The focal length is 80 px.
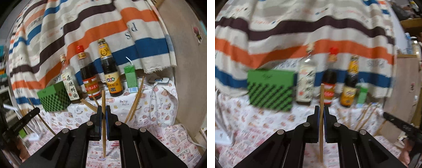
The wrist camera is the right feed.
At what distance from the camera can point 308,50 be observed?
0.306 m

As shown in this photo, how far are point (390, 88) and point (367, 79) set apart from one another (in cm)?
15.6

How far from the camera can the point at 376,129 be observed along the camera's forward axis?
406 millimetres

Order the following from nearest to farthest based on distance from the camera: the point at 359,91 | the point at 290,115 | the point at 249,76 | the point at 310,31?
1. the point at 249,76
2. the point at 290,115
3. the point at 310,31
4. the point at 359,91

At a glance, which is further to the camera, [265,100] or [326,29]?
[326,29]

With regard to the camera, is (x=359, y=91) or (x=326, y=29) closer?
(x=326, y=29)

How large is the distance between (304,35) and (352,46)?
0.227 m

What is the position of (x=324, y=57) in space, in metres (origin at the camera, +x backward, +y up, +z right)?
(-0.339, 0.111, 0.023)

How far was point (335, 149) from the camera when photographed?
26.3 centimetres

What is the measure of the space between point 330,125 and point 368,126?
47.2 cm

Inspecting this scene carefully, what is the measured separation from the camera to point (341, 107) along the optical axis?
14.34 inches

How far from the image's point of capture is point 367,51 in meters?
0.376

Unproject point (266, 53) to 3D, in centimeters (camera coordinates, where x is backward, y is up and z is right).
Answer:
(-27.5, 12.5, -20.9)

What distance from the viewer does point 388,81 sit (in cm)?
36.3

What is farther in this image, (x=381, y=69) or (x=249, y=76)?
(x=381, y=69)

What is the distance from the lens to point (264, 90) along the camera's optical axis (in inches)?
9.36

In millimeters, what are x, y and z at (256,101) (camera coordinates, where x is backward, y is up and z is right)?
(-238, -61, -223)

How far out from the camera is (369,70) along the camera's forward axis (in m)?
0.405

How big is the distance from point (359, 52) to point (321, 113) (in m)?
0.373

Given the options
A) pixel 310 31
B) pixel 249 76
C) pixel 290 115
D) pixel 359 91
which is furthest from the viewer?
pixel 359 91

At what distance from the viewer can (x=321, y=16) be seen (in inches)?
12.17

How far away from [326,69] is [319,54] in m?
0.067

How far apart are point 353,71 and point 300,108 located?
0.268 meters
